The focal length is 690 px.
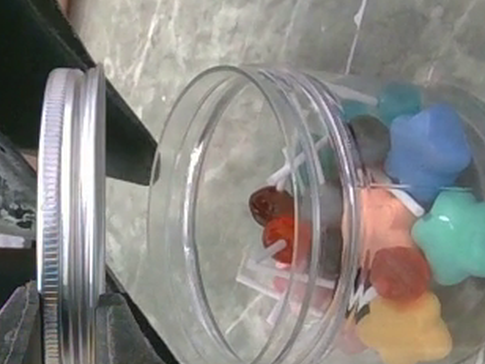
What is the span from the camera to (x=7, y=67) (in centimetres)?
23.5

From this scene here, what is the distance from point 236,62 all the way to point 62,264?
0.617 ft

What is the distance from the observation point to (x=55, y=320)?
0.426ft

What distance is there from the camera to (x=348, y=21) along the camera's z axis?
240mm

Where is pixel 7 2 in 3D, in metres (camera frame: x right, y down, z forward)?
(-0.081, -0.062, 0.228)

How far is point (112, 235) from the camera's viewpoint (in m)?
0.425

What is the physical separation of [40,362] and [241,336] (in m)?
0.169

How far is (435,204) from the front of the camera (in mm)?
178

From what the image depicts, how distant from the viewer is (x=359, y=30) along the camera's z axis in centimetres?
23.5

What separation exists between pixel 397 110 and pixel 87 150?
3.49 inches

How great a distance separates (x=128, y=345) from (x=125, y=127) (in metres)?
0.124

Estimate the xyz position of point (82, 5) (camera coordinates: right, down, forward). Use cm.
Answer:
(-12.4, -13.6, 52.0)

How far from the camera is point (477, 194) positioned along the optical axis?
179mm

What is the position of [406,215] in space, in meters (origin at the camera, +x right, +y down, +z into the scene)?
(0.039, 0.008, 0.178)

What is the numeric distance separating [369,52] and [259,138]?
0.067 metres

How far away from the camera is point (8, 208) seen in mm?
184

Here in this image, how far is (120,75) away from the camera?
1.431ft
